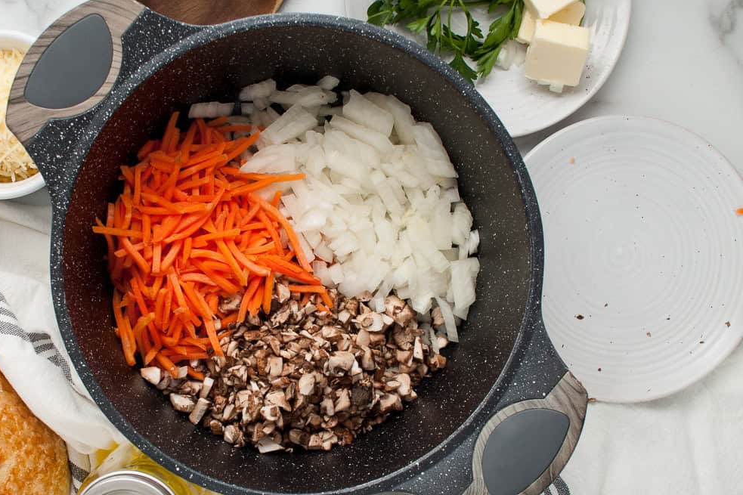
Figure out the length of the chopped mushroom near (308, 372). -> ~16.5 centimeters
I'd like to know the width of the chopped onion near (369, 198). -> ~10.8 centimeters
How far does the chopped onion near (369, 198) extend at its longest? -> ~18.6 centimeters
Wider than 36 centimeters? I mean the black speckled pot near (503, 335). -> nope
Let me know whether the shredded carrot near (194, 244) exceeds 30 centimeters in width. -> nope
